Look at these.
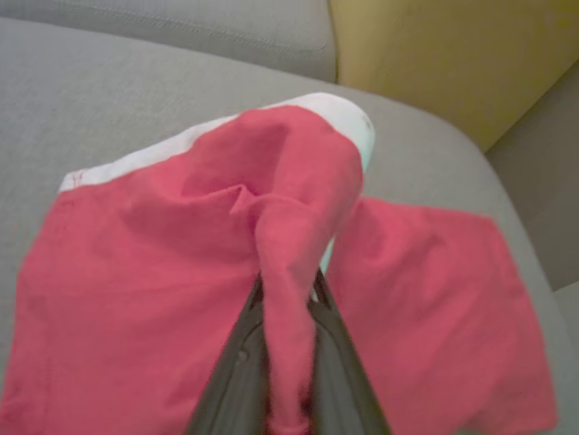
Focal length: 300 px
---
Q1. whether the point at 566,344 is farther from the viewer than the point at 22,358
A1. Yes.

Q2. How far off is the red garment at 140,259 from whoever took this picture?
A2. 5.3 inches.

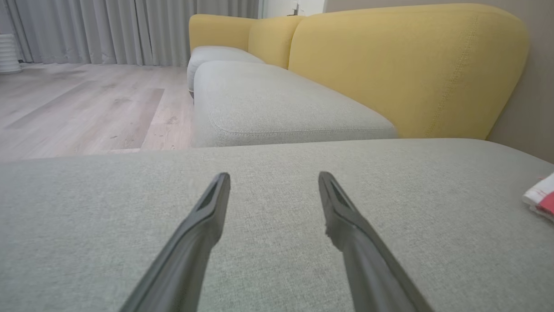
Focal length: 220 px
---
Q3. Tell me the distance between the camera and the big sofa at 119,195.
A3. 8.3 inches.

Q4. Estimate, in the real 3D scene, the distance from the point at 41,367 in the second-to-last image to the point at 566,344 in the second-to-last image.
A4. 14.3 inches.

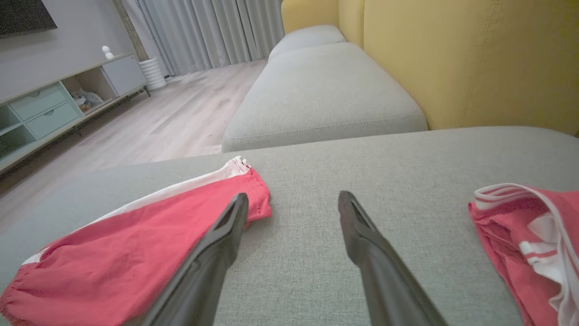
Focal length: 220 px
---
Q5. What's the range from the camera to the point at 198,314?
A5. 2.3 inches.

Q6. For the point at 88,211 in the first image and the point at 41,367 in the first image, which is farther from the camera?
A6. The point at 88,211 in the first image.

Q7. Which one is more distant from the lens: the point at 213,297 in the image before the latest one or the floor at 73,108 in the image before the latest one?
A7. The floor at 73,108 in the image before the latest one.

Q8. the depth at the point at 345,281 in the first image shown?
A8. 6.5 inches.

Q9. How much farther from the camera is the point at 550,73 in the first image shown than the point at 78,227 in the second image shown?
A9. 10.8 inches.

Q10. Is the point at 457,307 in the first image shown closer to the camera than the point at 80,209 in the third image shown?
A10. Yes.

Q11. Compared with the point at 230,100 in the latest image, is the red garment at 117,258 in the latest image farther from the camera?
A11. No.

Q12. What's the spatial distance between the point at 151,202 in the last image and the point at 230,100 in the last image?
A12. 74.1 inches.

